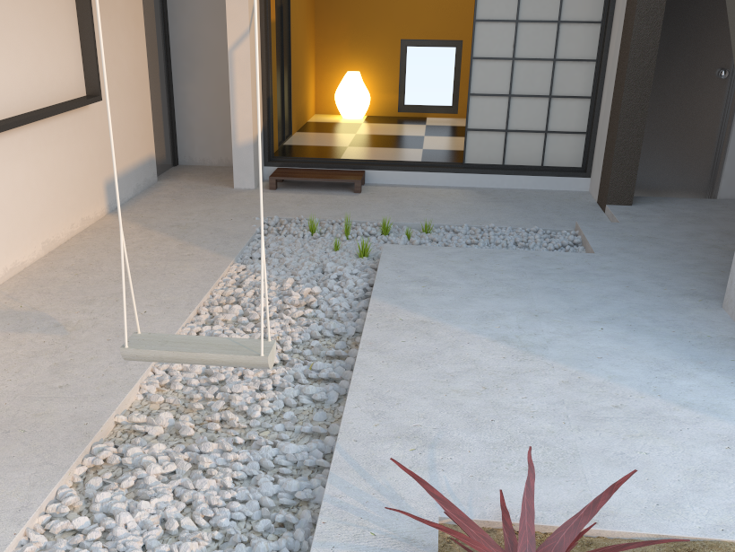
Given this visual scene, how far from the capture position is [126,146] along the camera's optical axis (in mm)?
5678

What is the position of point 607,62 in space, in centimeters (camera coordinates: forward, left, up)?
(597, -173, 153)

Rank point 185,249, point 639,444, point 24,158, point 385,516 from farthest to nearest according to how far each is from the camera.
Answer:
point 185,249 → point 24,158 → point 639,444 → point 385,516

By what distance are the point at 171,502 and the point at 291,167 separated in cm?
437

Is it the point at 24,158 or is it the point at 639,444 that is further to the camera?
the point at 24,158

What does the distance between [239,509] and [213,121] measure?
503 centimetres

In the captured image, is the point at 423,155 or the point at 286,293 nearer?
the point at 286,293

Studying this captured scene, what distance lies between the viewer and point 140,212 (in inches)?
213

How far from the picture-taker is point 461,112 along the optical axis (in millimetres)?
8933

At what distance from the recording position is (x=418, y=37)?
343 inches

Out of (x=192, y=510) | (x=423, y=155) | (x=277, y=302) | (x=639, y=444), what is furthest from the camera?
(x=423, y=155)

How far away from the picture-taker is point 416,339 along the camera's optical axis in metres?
3.32

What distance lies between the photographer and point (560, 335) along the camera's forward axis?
3.41 metres

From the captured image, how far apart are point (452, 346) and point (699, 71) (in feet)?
11.6

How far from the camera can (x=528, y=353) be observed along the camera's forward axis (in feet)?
10.6

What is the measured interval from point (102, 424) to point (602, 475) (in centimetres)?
167

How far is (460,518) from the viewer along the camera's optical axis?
198 cm

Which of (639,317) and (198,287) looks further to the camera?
(198,287)

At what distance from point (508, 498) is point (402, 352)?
3.41 ft

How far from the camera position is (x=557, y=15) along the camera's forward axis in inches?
237

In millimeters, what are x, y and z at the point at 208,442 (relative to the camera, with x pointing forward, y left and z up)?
(2599, 534, -558)

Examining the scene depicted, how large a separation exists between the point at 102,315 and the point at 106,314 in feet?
0.06

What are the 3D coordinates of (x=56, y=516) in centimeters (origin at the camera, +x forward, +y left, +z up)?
(227, 93, -71)
